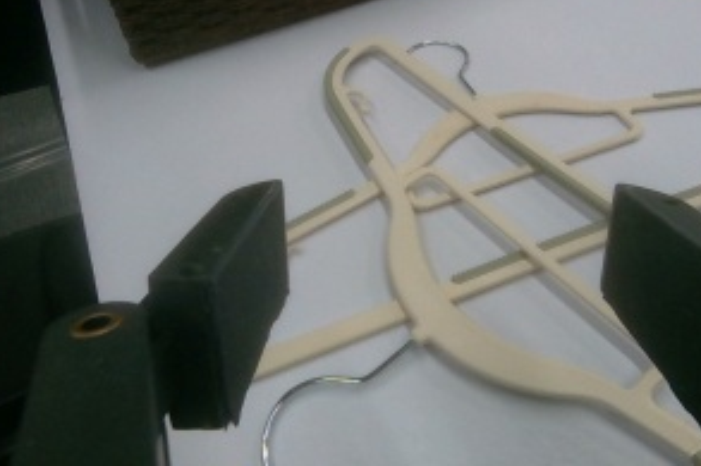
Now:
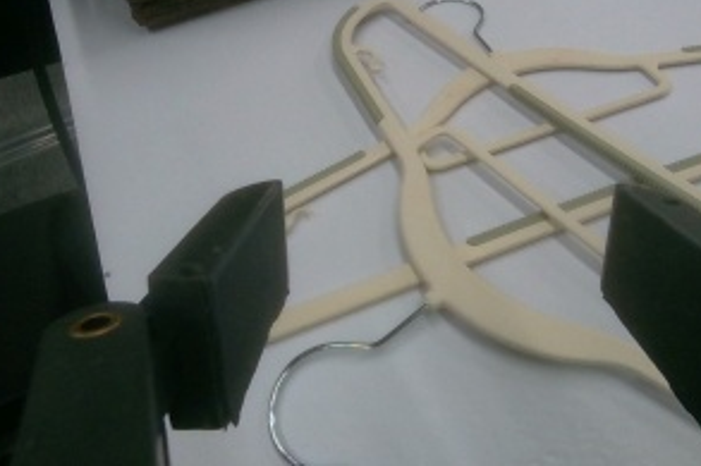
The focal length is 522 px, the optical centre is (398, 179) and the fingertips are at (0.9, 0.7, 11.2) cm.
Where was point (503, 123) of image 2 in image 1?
[486, 164]
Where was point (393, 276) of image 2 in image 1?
[381, 312]
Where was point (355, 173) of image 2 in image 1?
[345, 211]
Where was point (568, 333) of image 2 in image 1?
[547, 368]
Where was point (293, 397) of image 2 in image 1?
[285, 430]
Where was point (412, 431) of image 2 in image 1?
[399, 464]
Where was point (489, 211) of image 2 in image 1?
[472, 250]
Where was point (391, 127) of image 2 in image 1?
[380, 167]
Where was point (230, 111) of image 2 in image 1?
[225, 148]
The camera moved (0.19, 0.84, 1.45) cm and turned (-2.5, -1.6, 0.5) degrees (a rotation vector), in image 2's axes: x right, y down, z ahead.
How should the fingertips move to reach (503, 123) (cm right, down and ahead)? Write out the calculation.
Match in image 1: (486, 164)
Lens distortion: small
With the camera's turn undone = (486, 164) rotated by (2.5, 1.6, -0.5) degrees = (501, 140)
Disparity in y = 140 - 123 = 17 px
Pixels from centre = 140 - 179 = -39 px
Depth = (focal length × move down - pixels from centre × move ahead) / disparity = (522 × 0.84 - (-39) × 1.45) / 17 = (438.48 - (-56.55)) / 17 = 495.03 / 17 = 29.1 cm
Right of the camera = (x - centre x) × depth / focal length = (503 - 398) × 29.1 / 522 = 5.9 cm
Down from the camera = (y - centre y) × depth / focal length = (123 - 179) × 29.1 / 522 = -3.1 cm
From the fingertips = (right, down, depth) - fingertips = (5.9, -3.1, 29.1) - (0.9, 0.7, 11.2) = (5.0, -3.8, 17.9) cm
Between the fingers? no
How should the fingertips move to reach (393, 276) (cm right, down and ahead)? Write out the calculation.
Match in image 1: (381, 312)
Lens distortion: small
With the camera's turn undone = (381, 312) rotated by (2.5, 1.6, -0.5) degrees = (397, 288)
Disparity in y = 288 - 276 = 12 px
Pixels from centre = 288 - 179 = 109 px
Depth = (focal length × move down - pixels from centre × move ahead) / disparity = (522 × 0.84 - 109 × 1.45) / 12 = (438.48 - 158.05) / 12 = 280.43 / 12 = 23.4 cm
Right of the camera = (x - centre x) × depth / focal length = (393 - 398) × 23.4 / 522 = -0.2 cm
Down from the camera = (y - centre y) × depth / focal length = (276 - 179) × 23.4 / 522 = 4.3 cm
From the fingertips = (right, down, depth) - fingertips = (-0.2, 4.3, 23.4) - (0.9, 0.7, 11.2) = (-1.1, 3.6, 12.2) cm
Between the fingers? no
